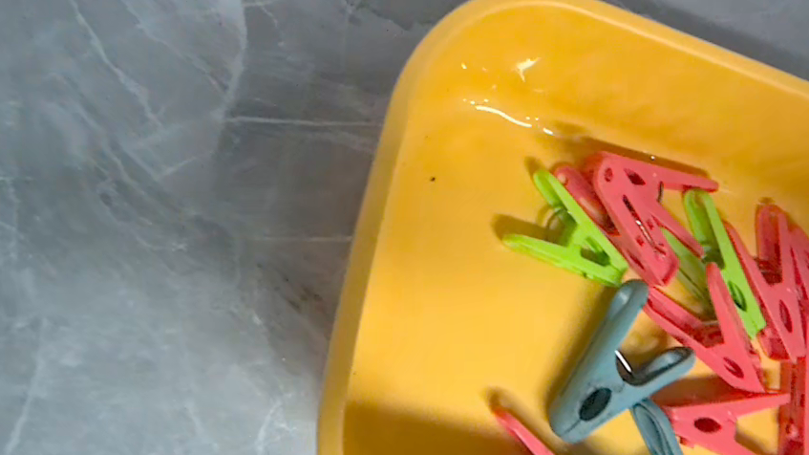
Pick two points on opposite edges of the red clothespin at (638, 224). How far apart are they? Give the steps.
Actual size ≈ 3.6 cm
Edge pixels: (629, 260), (655, 165)
Size in pixels = sqrt((655 - 629)^2 + (260 - 165)^2) = 98 px
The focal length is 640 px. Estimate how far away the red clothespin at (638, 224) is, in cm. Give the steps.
Depth = focal length * actual size / size in pixels = 640 * 3.6 / 98 = 23.5 cm
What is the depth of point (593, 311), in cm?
24.1
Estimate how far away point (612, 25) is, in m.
0.192
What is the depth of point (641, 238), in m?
0.235
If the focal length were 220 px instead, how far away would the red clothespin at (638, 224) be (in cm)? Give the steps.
Depth = focal length * actual size / size in pixels = 220 * 3.6 / 98 = 8.1 cm
